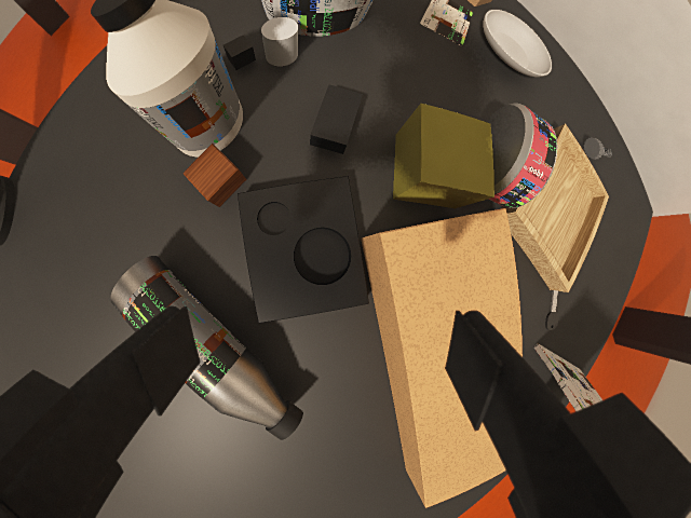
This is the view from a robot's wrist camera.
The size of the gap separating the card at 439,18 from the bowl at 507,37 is 0.8 inches.
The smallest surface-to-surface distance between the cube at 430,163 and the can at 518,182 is 0.2 inches.
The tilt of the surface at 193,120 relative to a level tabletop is 90°.
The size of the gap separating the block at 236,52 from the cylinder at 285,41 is 0.4 inches.
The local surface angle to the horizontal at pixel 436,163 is 0°.
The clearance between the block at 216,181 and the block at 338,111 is 2.3 inches.
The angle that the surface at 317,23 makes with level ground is 83°.
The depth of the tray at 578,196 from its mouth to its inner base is 0.8 inches.
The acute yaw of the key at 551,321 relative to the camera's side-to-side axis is 87°.
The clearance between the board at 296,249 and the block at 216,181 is 0.3 inches.
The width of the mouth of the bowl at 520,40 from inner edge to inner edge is 3.9 inches.
